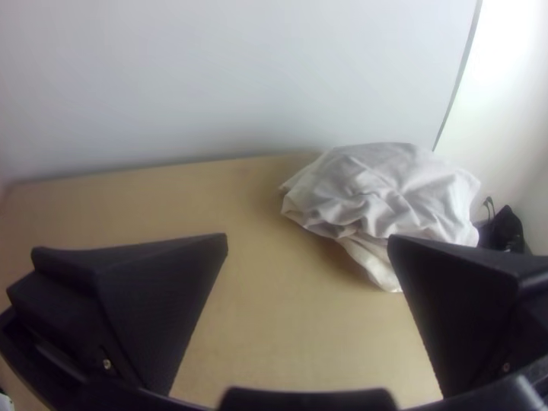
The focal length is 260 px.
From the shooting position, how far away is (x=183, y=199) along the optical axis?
0.516m

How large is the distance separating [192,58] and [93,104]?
1.039 ft

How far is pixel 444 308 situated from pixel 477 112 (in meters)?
0.904

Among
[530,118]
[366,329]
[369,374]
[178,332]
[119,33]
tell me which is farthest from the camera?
[530,118]

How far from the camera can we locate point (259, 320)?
361 millimetres

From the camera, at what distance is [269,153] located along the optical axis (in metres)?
0.723

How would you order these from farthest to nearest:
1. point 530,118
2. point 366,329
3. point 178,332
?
point 530,118 → point 366,329 → point 178,332

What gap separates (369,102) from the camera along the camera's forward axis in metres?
0.612

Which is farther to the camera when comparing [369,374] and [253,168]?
[253,168]

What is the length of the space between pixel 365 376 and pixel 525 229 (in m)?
1.628

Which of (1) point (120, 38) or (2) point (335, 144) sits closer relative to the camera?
(1) point (120, 38)

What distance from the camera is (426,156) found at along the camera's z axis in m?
0.352

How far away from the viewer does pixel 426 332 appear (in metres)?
0.072

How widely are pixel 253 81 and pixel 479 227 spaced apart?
4.798ft

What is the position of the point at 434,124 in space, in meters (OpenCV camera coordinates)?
(0.497, -0.245, 0.672)

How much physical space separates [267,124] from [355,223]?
1.305 ft

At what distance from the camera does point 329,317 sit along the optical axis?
355 millimetres

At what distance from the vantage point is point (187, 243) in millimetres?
85

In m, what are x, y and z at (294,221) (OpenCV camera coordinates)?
(0.036, 0.029, 0.466)

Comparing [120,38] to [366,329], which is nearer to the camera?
[366,329]

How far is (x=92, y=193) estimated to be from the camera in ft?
1.771

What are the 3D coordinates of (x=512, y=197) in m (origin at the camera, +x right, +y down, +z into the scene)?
(1.407, 0.004, 1.077)

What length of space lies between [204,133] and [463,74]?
75.3 centimetres
